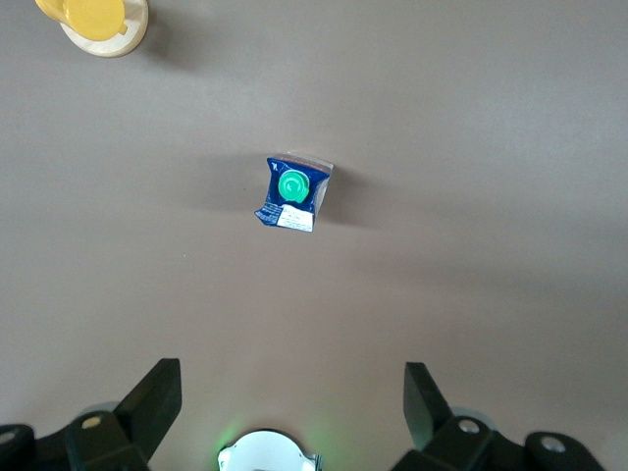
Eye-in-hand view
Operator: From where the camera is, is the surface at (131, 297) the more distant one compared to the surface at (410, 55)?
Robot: Yes.
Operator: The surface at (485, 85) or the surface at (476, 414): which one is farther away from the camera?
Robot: The surface at (476, 414) is deeper.
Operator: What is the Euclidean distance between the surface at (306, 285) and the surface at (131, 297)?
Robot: My estimate is 31.0 centimetres.
